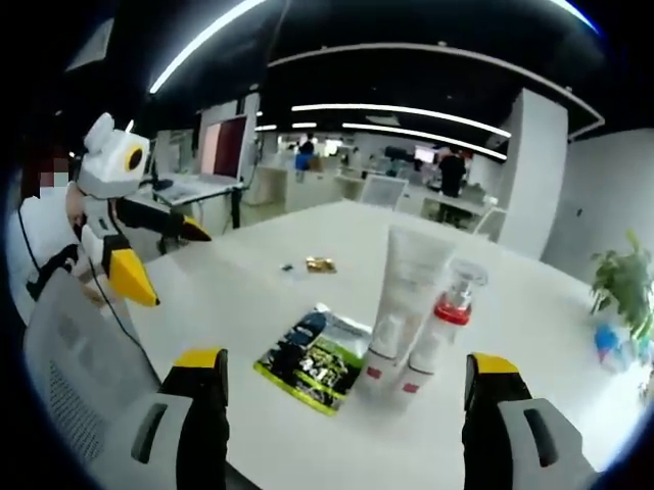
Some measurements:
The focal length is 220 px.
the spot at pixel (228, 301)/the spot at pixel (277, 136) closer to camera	the spot at pixel (228, 301)
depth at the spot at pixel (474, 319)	0.37 meters
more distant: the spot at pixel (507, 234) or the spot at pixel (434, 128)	the spot at pixel (434, 128)
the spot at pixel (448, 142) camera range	3.74 meters
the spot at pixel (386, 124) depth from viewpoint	4.01 meters
